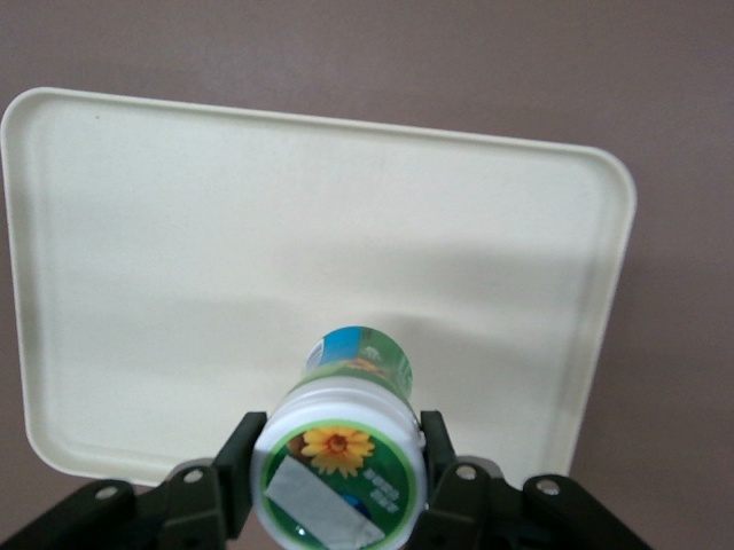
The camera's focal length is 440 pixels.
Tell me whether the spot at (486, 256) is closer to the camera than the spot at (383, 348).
no
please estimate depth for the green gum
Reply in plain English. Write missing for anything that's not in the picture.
The green gum lies at roughly 125 mm from the camera.
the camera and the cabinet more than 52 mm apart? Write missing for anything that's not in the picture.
missing
